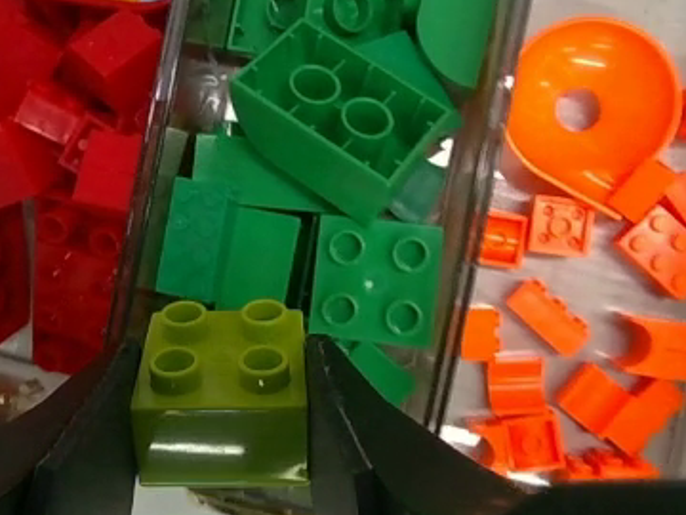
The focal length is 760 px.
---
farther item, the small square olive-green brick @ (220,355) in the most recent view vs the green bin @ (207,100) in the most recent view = The green bin
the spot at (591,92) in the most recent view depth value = 222 mm
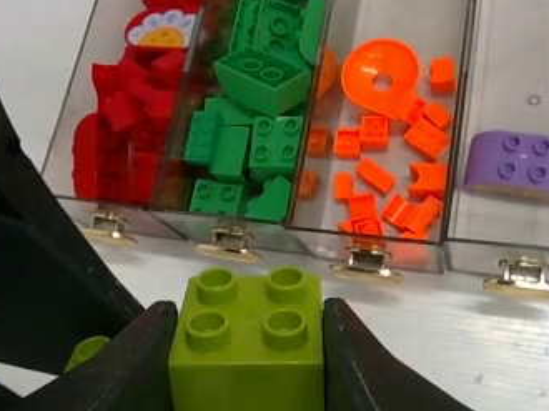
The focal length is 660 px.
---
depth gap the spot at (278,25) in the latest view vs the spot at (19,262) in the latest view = 278 mm
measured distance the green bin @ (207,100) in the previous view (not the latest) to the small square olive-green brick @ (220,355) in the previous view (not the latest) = 96 mm
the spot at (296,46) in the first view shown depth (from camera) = 198 mm
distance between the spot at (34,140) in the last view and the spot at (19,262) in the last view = 352 mm
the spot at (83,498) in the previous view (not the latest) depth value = 88 mm
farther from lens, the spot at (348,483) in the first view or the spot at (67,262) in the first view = The spot at (67,262) in the first view
